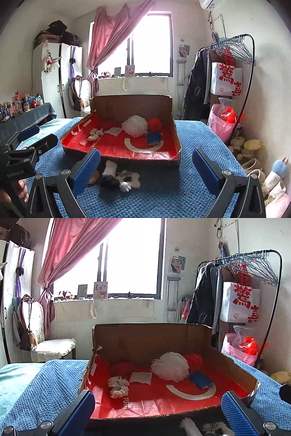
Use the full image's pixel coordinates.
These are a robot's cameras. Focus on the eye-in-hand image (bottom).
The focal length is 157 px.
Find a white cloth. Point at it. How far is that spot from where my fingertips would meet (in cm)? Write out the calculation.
Where the fingertips would meet: pixel (156, 389), depth ≈ 13.1 cm
White cloth: pixel (141, 377), depth ≈ 41.1 cm
Forward = object depth - fingertip depth = 41.1 - 13.1 = 28.0 cm
Right of the fingertips ≈ -4.2 cm
Down from the fingertips ≈ 4.2 cm
Total distance = √(forward² + right² + down²) = √(28.0² + (-4.2)² + 4.2²) = 28.6 cm
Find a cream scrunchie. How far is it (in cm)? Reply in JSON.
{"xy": [118, 387], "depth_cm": 33.3}
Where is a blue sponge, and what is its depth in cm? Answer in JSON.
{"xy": [200, 380], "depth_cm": 40.2}
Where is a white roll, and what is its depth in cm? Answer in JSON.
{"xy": [191, 430], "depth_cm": 22.9}
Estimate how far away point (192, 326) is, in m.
0.479
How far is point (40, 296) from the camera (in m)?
1.553
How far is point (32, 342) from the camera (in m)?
1.248
